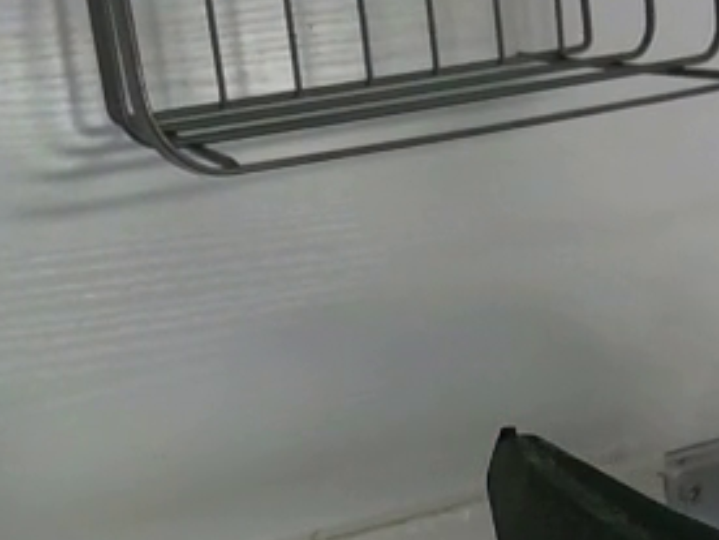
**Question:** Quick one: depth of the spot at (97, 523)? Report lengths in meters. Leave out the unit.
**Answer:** 0.373

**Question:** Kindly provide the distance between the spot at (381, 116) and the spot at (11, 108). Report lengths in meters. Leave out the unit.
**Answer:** 0.146

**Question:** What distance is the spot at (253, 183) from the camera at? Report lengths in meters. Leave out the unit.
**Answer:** 0.395

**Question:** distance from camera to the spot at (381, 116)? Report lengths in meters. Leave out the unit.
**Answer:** 0.416

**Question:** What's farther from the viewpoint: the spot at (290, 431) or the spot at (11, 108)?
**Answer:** spot at (290, 431)

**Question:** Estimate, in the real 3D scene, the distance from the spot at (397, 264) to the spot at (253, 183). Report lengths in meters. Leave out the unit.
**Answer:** 0.073

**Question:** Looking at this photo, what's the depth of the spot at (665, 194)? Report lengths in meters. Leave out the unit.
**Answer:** 0.502

